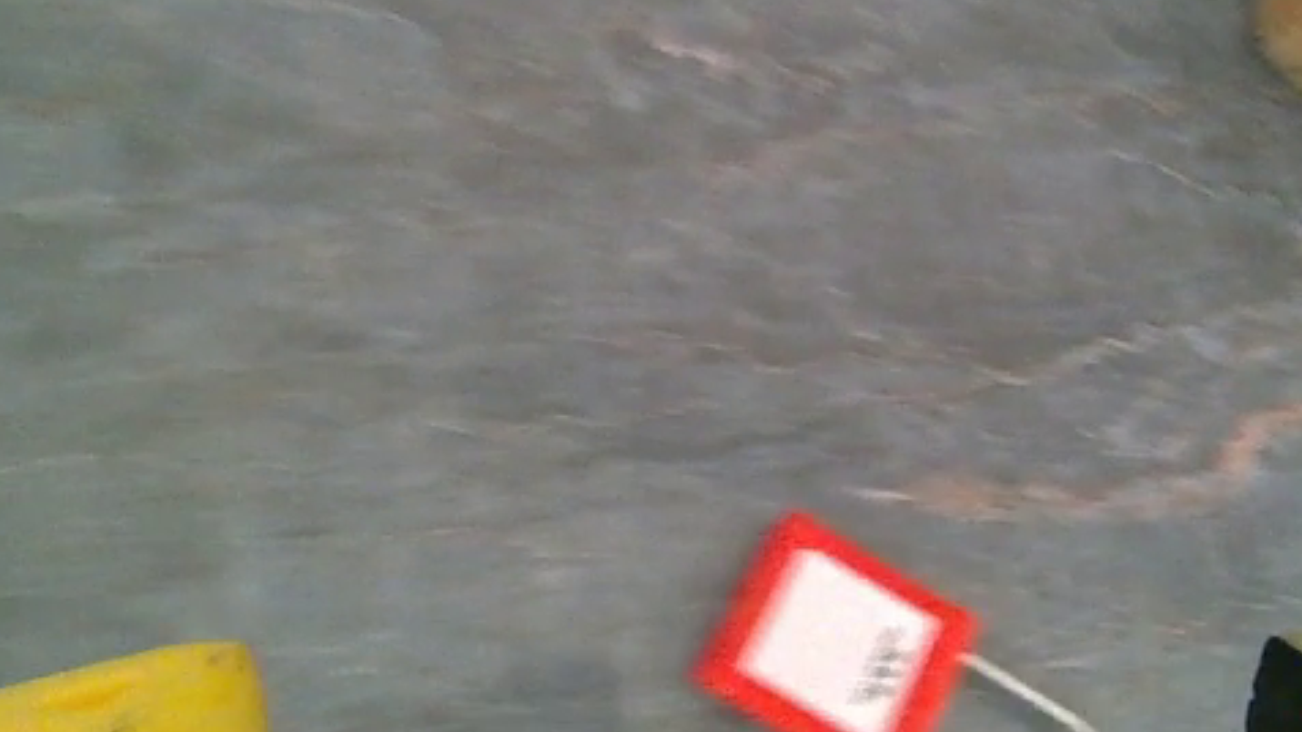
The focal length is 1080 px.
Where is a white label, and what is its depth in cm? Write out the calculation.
Location: (842, 648)
Opposite edges: (768, 606), (910, 686)
Span in pixels = sqrt((910 - 768)^2 + (686 - 606)^2) = 163 px
Real span ≈ 3.2 cm
Depth = focal length * real span / span in pixels = 1080 * 3.2 / 163 = 21.2 cm
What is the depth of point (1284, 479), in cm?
26.3
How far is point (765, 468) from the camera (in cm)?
24.2
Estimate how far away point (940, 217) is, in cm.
27.3
